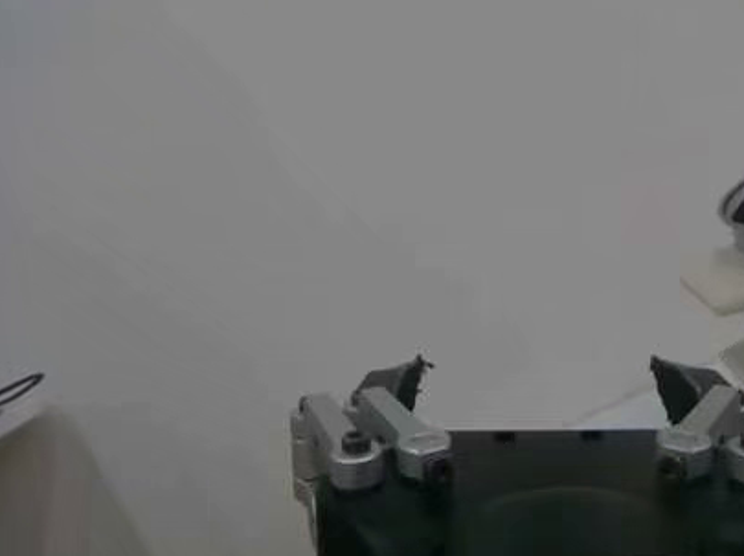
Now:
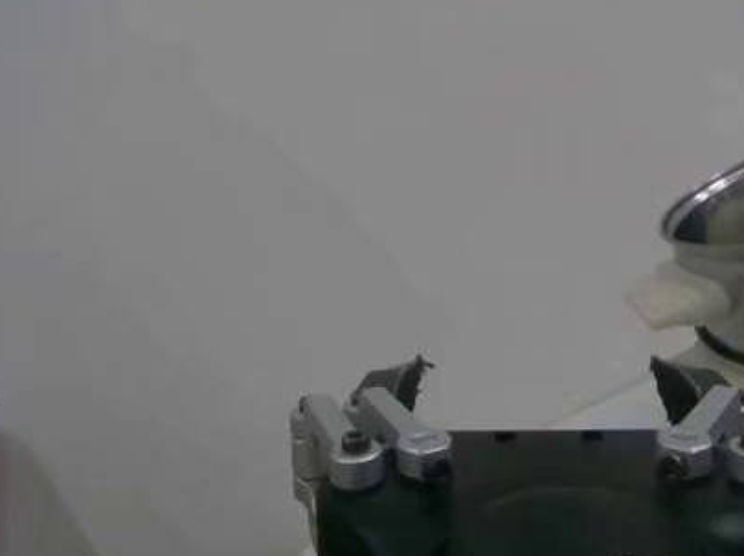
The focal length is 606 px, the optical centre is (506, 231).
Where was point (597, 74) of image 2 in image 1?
[643, 60]
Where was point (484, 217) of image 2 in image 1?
[525, 204]
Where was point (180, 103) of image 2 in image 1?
[225, 87]
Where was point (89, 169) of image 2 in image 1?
[135, 152]
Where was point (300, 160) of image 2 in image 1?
[342, 145]
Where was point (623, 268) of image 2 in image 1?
[665, 259]
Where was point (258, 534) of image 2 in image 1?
[295, 518]
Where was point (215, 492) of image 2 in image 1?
[254, 475]
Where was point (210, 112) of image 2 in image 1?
[254, 96]
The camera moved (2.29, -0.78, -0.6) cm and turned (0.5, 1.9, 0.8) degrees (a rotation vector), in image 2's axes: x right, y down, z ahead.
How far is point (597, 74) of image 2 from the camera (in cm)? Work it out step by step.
In image 1: (643, 60)
Lens distortion: small
With the camera's turn undone = (643, 60) rotated by (-0.5, -1.9, -0.8) degrees = (619, 65)
Shift in x = 619 - 597 = 22 px
Pixels from centre = 619 - 506 = 113 px
Depth = (focal length · move right - pixels from centre · move ahead) / shift = (606 · 2.29 - 113 · (-0.6)) / 22 = (1387.74 - (-67.8)) / 22 = 1455.54 / 22 = 66.2 cm
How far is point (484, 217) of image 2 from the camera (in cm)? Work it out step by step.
In image 1: (525, 204)
Lens distortion: small
With the camera's turn undone = (525, 204) rotated by (-0.5, -1.9, -0.8) degrees = (505, 209)
Shift in x = 505 - 484 = 21 px
Pixels from centre = 505 - 506 = -1 px
Depth = (focal length · move right - pixels from centre · move ahead) / shift = (606 · 2.29 - (-1) · (-0.6)) / 21 = (1387.74 - 0.6) / 21 = 1387.14 / 21 = 66.1 cm
